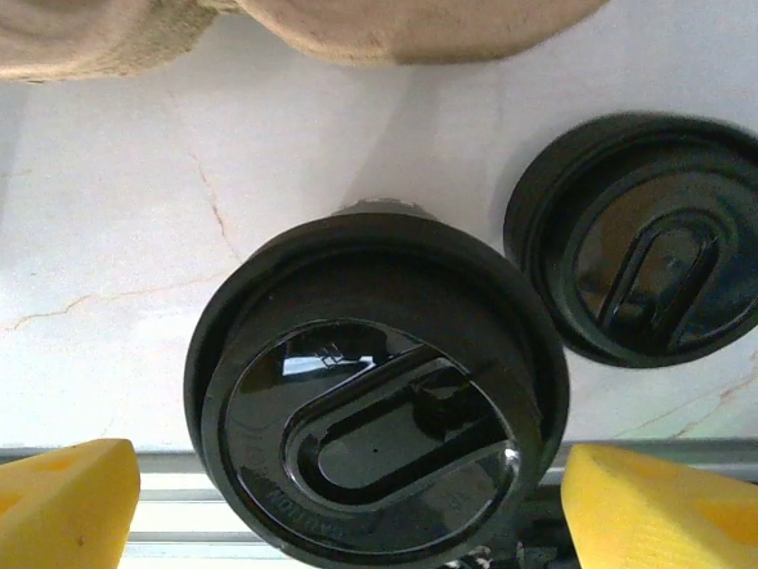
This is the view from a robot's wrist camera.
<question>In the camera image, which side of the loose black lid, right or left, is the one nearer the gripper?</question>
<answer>left</answer>
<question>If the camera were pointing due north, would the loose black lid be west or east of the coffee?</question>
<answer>east</answer>
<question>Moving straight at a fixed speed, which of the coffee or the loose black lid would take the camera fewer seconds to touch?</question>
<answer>the coffee</answer>
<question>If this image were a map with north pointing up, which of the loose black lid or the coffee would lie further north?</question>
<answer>the loose black lid</answer>
